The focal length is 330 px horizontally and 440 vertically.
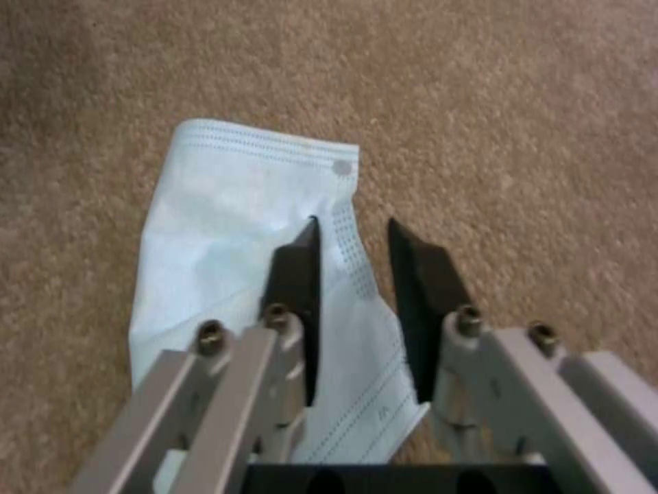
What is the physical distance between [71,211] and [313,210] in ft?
0.347

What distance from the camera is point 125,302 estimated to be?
0.129m

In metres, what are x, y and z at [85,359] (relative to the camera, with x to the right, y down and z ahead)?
(-0.088, 0.031, 0.118)

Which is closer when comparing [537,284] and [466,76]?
[537,284]

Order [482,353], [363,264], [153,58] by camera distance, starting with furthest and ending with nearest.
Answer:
[153,58]
[363,264]
[482,353]

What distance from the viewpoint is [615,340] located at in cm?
14.0

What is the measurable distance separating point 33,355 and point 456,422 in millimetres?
142

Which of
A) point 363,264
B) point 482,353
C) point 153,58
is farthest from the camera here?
point 153,58

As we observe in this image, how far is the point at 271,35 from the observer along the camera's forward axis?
22.0 cm

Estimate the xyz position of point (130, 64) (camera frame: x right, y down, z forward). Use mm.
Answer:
(-116, -79, 193)

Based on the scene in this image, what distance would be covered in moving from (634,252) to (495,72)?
11.6cm

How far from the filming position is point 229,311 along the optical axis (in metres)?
0.122

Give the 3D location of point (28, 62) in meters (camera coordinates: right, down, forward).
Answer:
(-0.168, -0.076, 0.184)

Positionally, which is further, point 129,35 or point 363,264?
point 129,35

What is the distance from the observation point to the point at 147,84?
0.186m

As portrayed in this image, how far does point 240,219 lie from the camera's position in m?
0.137

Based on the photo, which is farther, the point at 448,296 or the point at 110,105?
the point at 110,105

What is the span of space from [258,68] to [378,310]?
139 mm

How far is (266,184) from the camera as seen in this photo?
0.476 ft

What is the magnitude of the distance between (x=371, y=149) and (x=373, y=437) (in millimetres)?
111

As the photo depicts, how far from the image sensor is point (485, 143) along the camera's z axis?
19.0 cm

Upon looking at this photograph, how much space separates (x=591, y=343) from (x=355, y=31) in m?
0.193

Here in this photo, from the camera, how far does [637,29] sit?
0.271 metres
